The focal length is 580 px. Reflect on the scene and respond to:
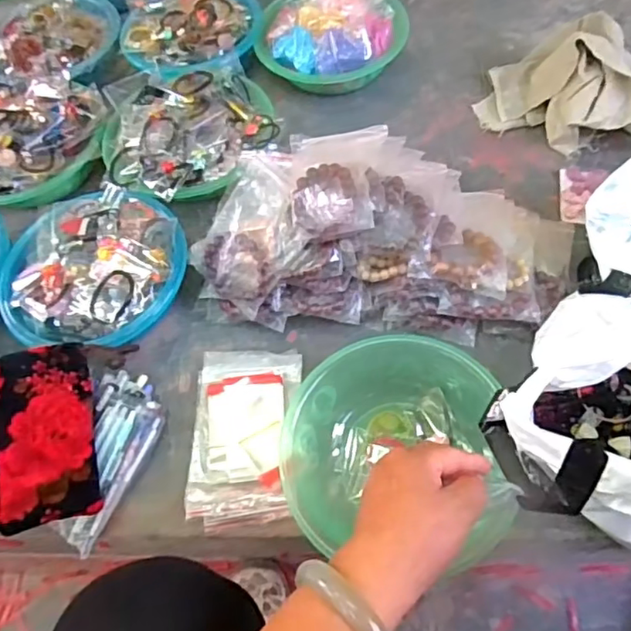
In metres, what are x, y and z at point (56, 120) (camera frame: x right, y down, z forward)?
(-0.361, -0.273, 0.822)

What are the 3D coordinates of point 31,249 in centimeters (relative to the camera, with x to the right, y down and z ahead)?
(-35.6, -8.4, 74.9)

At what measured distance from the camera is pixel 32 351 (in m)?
0.624

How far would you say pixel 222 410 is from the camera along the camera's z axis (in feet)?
2.210

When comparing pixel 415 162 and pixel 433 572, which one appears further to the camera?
pixel 415 162

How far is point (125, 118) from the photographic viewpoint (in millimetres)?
818

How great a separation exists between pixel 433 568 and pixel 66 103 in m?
0.809

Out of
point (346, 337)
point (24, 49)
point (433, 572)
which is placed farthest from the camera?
point (24, 49)

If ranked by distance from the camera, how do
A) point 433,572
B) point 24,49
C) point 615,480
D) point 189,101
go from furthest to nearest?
point 24,49 > point 189,101 > point 615,480 > point 433,572

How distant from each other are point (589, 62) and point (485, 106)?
15.4 centimetres

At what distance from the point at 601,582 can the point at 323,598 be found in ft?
1.869

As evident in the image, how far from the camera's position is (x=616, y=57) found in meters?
0.771

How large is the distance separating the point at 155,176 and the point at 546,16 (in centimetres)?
71.2

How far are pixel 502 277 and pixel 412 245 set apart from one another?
0.110m

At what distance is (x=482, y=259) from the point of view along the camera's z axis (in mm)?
645

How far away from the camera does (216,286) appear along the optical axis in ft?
2.336

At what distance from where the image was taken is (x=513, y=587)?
733 millimetres

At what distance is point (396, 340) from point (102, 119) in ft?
1.762

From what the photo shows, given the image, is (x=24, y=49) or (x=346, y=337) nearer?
(x=346, y=337)

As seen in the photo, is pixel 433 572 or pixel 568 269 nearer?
pixel 433 572

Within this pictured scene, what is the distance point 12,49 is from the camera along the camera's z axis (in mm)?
935

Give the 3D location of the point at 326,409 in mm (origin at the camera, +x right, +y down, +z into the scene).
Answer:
(13, 103, 644)

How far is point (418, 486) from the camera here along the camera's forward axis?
0.335m
